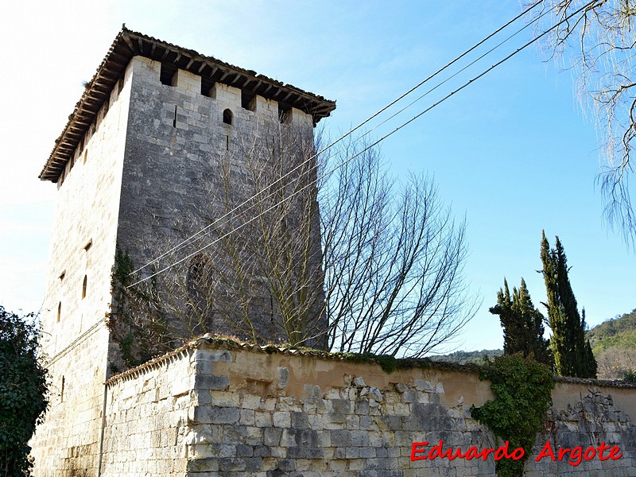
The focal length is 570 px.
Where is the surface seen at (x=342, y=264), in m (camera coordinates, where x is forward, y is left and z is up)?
(11.98, -0.51, -0.54)

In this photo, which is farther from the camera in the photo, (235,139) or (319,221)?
(235,139)

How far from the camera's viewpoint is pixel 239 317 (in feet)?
41.4

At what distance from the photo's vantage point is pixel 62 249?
1781 centimetres

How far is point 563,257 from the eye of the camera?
19656 millimetres

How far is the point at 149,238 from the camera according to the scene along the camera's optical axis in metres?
13.4

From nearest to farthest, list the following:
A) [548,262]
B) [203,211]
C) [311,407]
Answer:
[311,407] → [203,211] → [548,262]

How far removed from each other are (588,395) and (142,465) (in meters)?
9.01

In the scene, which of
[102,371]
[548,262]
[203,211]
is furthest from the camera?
[548,262]

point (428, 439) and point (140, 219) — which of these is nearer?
point (428, 439)

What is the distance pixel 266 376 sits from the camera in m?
8.09

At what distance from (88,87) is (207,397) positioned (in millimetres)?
12072

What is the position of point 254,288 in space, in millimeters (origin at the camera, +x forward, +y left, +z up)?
(12422, 1399, -1104)

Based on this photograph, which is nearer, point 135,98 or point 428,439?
point 428,439

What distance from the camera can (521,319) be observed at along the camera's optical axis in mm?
18781

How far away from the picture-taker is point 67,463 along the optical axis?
41.8 feet

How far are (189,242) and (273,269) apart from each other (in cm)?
268

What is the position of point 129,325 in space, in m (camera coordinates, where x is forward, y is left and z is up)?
(12.45, 4.12, -1.91)

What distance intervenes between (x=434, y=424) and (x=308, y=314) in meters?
3.46

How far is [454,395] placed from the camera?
1001cm

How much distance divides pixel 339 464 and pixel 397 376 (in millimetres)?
1812

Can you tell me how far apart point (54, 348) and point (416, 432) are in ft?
37.9

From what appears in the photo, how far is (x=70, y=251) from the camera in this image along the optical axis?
1680 centimetres
